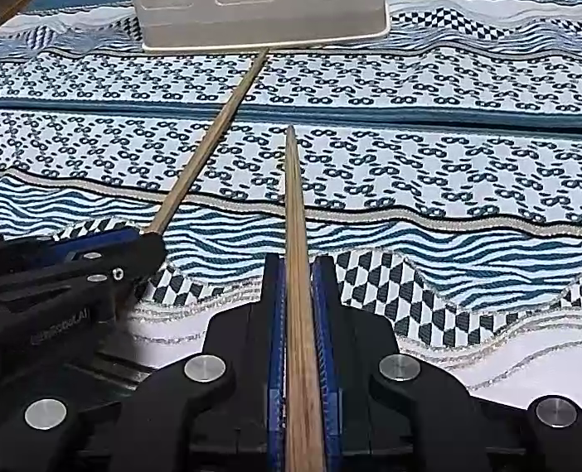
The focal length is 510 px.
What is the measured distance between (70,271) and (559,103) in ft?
0.88

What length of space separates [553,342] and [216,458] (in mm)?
160

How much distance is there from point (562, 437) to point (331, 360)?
1.70 inches

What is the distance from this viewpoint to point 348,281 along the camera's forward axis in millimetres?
220

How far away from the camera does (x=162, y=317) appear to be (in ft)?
0.72

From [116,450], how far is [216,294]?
0.513 ft

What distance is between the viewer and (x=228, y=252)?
0.784 ft

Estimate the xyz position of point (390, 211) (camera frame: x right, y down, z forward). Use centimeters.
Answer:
(4.7, -1.1, 23.7)

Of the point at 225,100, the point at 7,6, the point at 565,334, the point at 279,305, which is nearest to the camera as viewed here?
the point at 279,305

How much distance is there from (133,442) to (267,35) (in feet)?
1.05

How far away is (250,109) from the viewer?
0.30 m

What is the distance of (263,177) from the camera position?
0.27 m

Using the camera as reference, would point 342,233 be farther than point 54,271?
Yes

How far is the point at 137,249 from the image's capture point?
0.708 ft

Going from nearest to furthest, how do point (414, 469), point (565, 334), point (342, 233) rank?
1. point (414, 469)
2. point (565, 334)
3. point (342, 233)

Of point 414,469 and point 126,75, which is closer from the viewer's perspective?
point 414,469

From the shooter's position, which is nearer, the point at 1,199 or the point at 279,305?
the point at 279,305

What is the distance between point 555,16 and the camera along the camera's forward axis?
32.9 centimetres

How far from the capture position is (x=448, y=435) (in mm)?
72

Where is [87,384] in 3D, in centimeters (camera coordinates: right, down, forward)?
(-8.5, 6.6, 20.1)

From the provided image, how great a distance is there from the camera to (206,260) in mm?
237

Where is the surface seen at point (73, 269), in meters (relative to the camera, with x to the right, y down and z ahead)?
(-0.077, 0.014, 0.171)

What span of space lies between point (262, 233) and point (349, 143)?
74 mm
